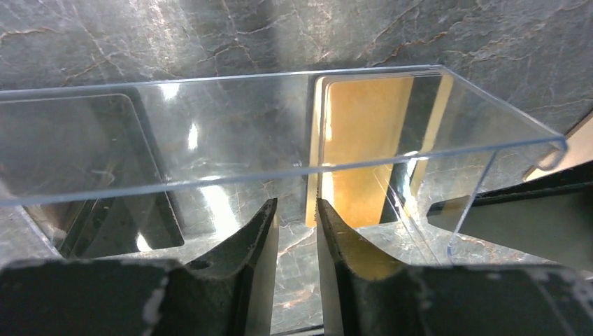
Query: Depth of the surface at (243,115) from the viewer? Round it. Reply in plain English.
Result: The distance between the lens and the surface at (243,115) is 5 inches.
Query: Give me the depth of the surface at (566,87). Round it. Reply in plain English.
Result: The distance between the lens and the surface at (566,87) is 6 inches.
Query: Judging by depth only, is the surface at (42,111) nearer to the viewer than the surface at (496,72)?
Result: yes
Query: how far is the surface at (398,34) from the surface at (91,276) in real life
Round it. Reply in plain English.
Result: Measured point to point, the surface at (91,276) and the surface at (398,34) are 5 inches apart.
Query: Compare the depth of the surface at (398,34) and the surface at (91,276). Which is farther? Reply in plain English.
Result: In terms of distance to the camera, between the surface at (398,34) and the surface at (91,276) the larger belongs to the surface at (398,34).
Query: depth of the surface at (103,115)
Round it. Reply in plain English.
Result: Measured from the camera, the surface at (103,115) is 5 inches away.
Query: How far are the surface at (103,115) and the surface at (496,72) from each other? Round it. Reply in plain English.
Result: The distance of the surface at (103,115) from the surface at (496,72) is about 7 inches.
